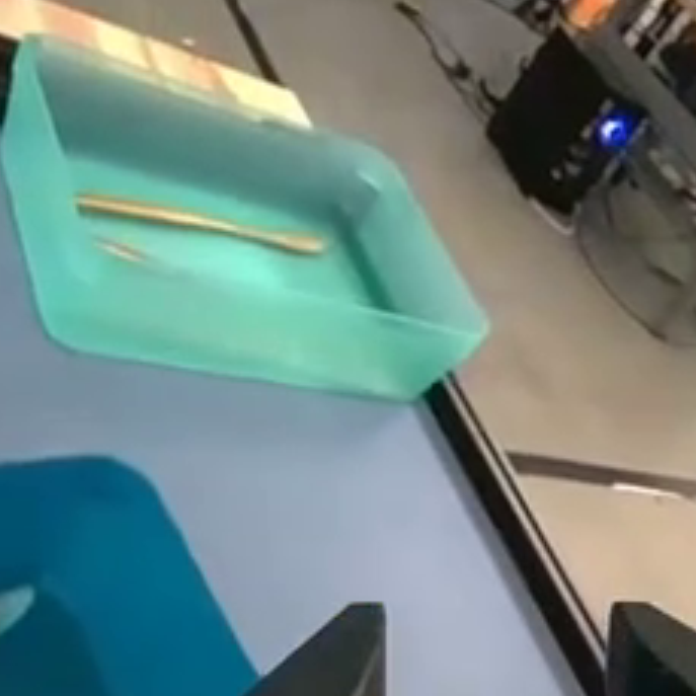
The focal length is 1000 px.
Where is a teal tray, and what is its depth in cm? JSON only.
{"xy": [354, 320], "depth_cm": 53.8}
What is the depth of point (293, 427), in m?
0.54
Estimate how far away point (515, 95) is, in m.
3.74
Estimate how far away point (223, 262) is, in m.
0.61
